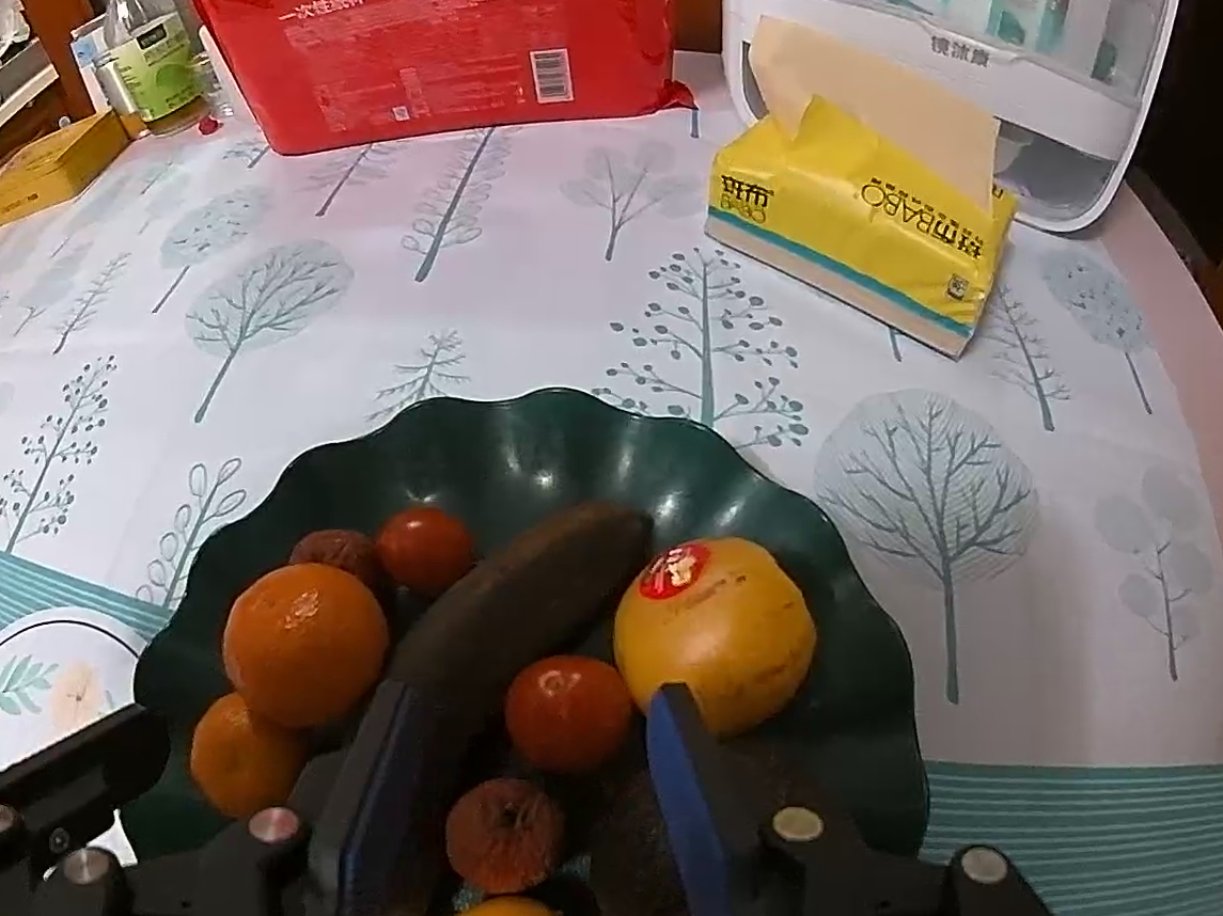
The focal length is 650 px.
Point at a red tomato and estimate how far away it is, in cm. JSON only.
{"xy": [565, 711], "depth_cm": 15.6}
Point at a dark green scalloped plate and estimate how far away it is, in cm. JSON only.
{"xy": [863, 703], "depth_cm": 16.1}
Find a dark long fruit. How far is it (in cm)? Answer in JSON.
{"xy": [532, 582], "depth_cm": 17.4}
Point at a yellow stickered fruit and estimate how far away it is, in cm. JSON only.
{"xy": [712, 615], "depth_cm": 14.5}
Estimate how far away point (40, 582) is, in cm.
24.1
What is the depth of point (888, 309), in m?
0.241
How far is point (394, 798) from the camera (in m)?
0.095
